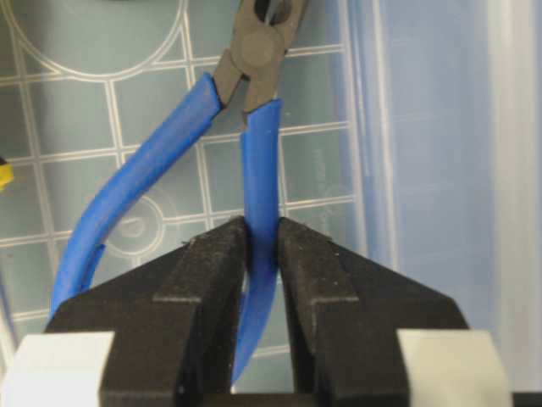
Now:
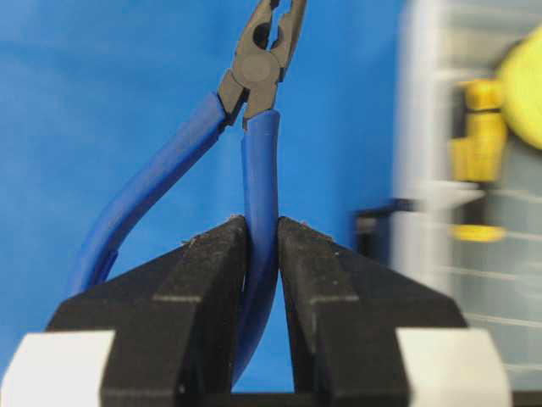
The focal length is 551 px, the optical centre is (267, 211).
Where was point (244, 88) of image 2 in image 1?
moved
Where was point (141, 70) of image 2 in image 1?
out of view
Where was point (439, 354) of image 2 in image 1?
on the gripper
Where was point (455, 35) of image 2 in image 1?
out of view
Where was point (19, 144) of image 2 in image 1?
out of view
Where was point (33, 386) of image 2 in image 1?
on the gripper
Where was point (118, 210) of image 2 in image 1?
moved
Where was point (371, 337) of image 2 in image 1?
on the gripper
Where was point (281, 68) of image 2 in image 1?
moved
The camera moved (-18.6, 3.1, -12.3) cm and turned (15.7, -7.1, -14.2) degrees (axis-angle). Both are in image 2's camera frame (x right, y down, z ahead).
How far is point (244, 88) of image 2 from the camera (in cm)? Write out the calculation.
Same point in image 1: it moved, so can't triangulate
Estimated depth ≈ 13.3 cm
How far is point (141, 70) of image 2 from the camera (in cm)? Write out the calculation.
Same point in image 1: out of view, so can't triangulate
Estimated depth ≈ 32.7 cm
